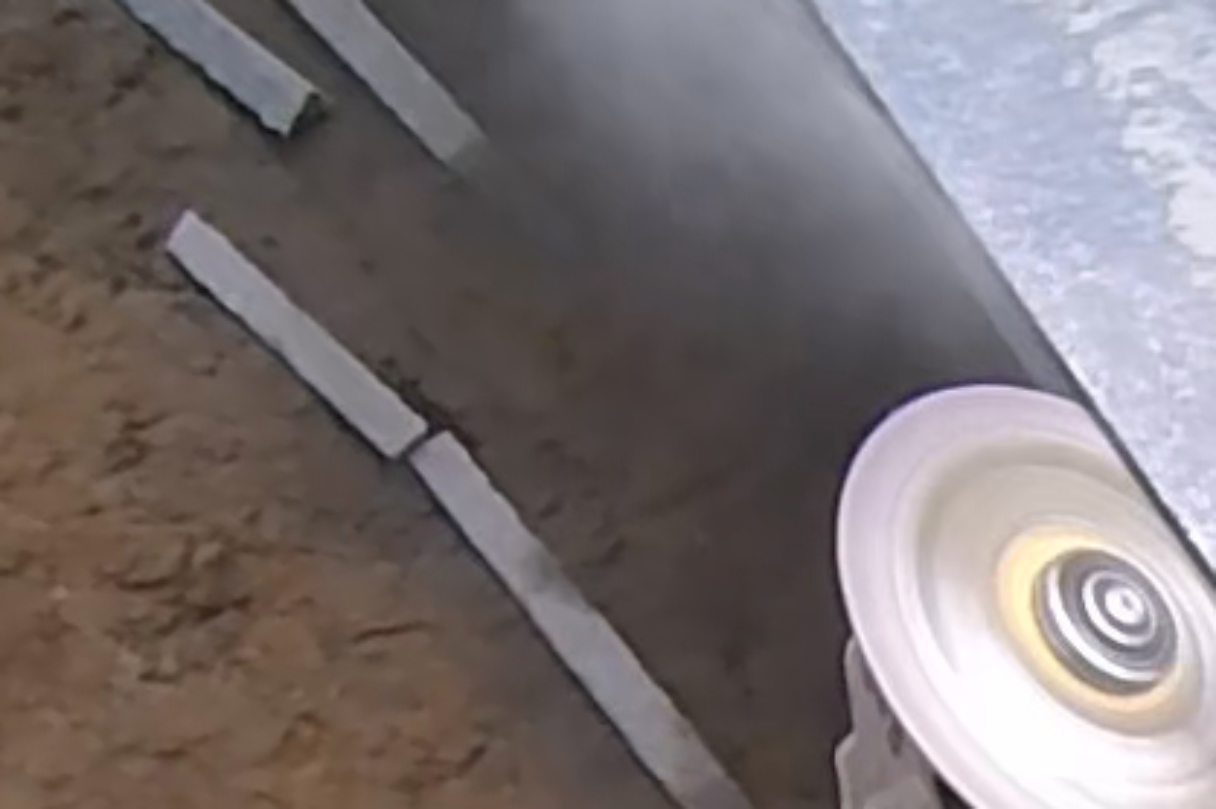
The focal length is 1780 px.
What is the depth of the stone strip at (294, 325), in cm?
61.9
